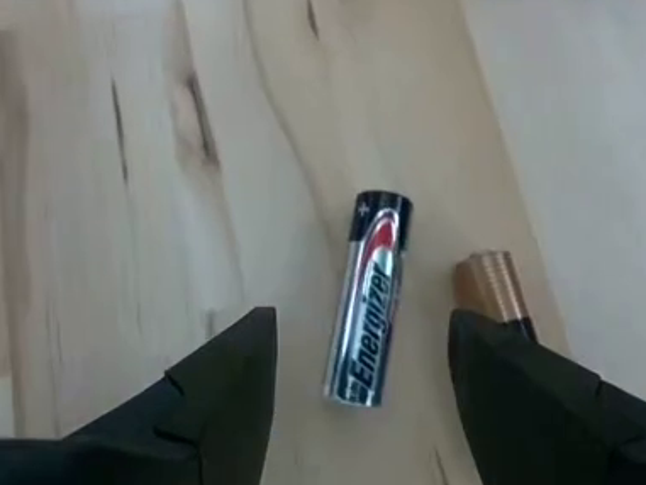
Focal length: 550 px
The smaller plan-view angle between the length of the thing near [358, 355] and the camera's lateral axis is 80 degrees.
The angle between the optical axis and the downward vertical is 16 degrees.
